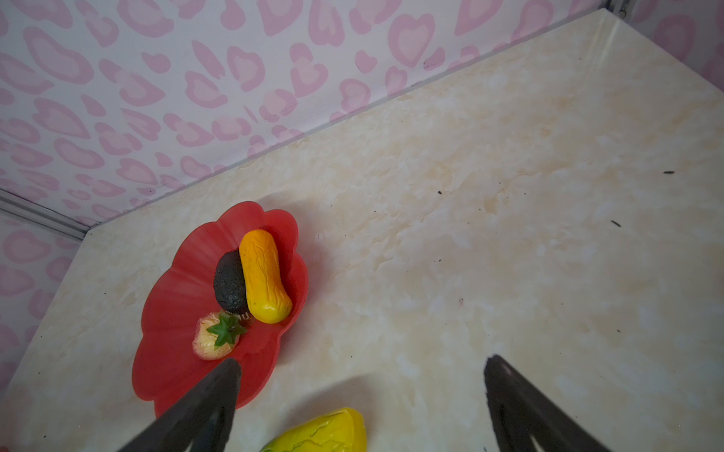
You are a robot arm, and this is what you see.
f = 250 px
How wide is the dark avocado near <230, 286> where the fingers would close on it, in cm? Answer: 4.0
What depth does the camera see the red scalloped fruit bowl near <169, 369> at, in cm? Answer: 31.2
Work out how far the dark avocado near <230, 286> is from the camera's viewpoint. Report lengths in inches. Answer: 12.4
